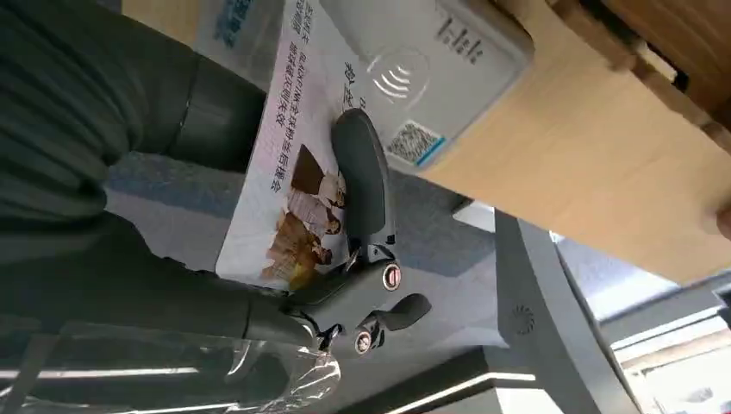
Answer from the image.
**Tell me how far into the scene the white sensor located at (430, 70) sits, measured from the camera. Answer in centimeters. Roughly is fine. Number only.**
15

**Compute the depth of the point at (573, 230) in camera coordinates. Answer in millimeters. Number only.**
327

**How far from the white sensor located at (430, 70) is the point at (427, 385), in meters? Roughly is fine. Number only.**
3.29

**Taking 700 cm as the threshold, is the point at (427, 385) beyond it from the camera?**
no

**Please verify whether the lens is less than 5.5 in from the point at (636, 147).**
no

